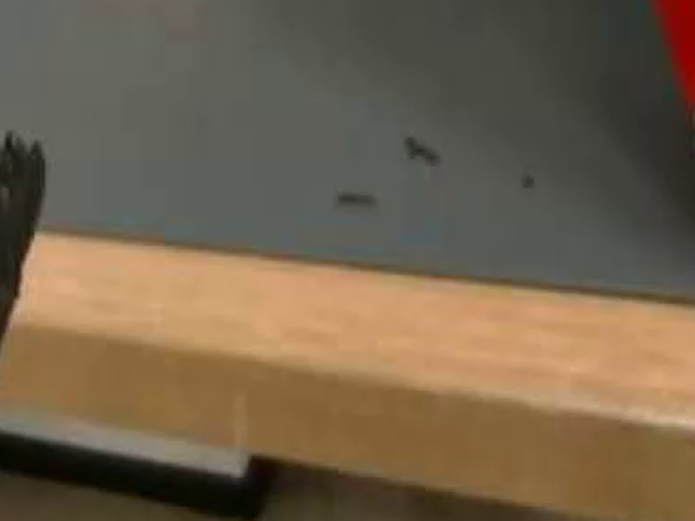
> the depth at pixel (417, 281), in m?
Its depth is about 0.225m.
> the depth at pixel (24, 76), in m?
Its depth is about 0.304m.
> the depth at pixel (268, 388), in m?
Its depth is about 0.209m.
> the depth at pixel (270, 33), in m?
Its depth is about 0.322m.
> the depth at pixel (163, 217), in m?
Its depth is about 0.244m.
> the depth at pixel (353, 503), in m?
Its depth is about 1.207m.
